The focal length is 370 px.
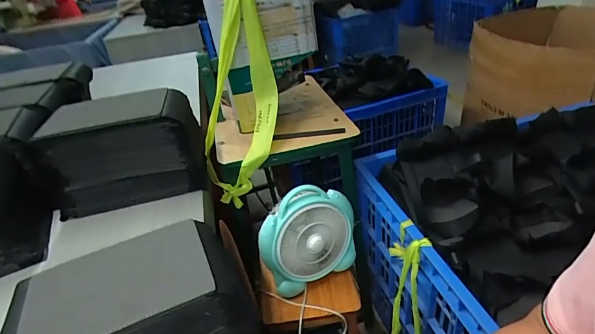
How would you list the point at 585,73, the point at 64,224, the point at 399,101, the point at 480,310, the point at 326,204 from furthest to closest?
1. the point at 399,101
2. the point at 585,73
3. the point at 326,204
4. the point at 64,224
5. the point at 480,310

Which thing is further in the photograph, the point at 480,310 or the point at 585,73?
the point at 585,73

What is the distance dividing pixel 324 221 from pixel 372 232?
0.273 meters

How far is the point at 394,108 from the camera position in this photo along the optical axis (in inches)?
63.57

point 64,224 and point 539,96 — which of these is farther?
point 539,96

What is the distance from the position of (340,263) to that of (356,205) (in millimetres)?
264

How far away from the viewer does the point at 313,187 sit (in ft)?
2.724

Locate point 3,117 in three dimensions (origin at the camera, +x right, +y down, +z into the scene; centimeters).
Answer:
(-61.1, -10.3, 76.5)

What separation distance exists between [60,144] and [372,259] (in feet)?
2.850

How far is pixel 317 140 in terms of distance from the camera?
851mm

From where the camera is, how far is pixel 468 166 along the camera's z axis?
2.715ft

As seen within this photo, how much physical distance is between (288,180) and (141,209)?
0.897 metres

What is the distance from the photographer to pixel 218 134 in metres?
0.923

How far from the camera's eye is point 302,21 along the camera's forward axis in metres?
0.839

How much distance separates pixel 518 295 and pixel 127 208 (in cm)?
73.0

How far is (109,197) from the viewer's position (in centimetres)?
70.5

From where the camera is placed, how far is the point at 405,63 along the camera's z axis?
197.2 centimetres

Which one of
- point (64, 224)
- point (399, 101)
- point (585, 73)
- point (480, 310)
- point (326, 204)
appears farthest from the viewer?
point (399, 101)

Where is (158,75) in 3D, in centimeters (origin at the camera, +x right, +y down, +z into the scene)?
(-55.5, -36.5, 146.8)

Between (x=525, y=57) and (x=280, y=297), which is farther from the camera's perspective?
(x=525, y=57)

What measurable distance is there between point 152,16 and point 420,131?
5.993 feet

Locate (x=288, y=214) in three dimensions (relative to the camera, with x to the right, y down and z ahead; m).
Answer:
(-0.020, 0.104, 0.808)

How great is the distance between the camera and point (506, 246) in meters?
0.697
